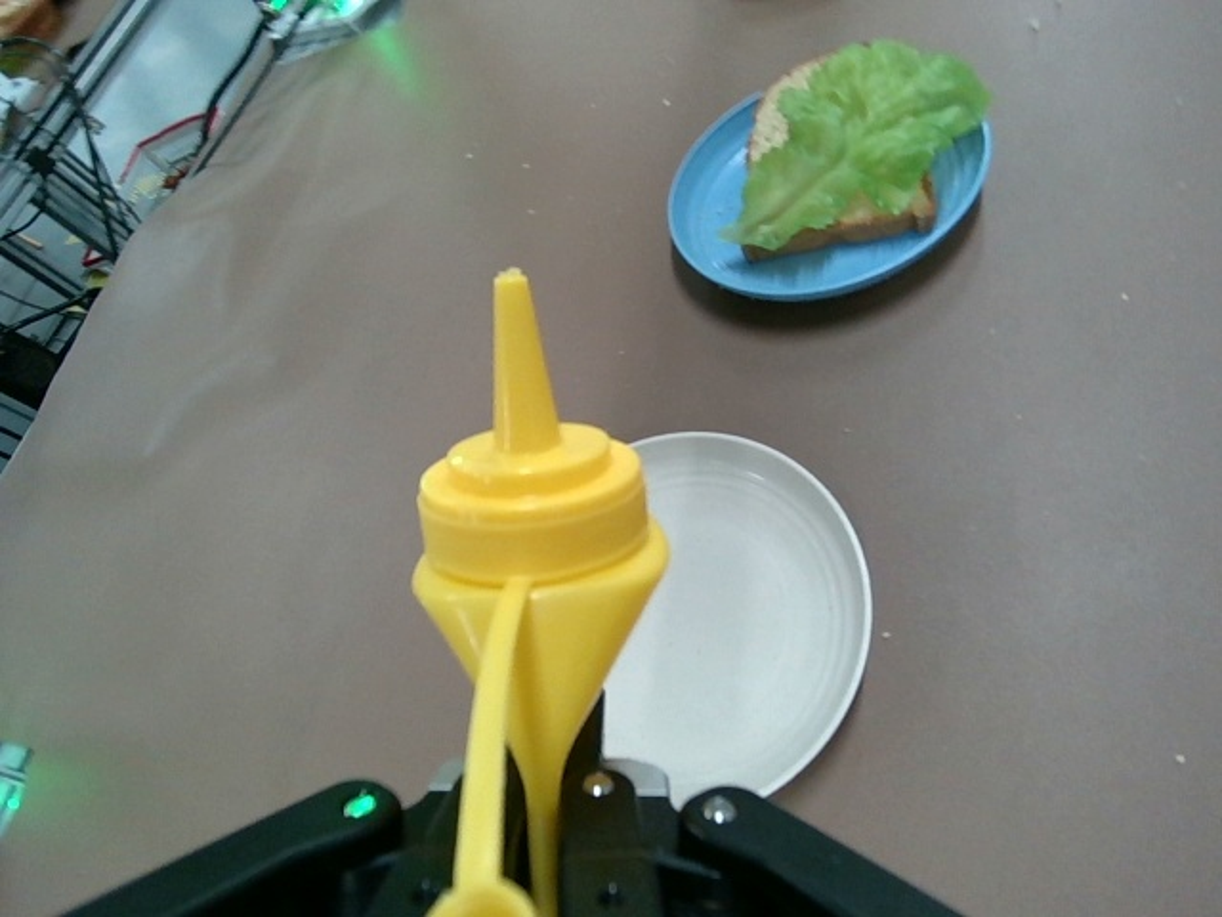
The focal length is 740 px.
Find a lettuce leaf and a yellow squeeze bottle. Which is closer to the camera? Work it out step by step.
Lettuce leaf: pixel (871, 119), depth ≈ 44.5 cm
Yellow squeeze bottle: pixel (531, 507), depth ≈ 11.7 cm
Depths: 11.7 < 44.5
Answer: yellow squeeze bottle
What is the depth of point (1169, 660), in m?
0.301
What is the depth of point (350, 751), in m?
0.428
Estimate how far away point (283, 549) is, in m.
0.528
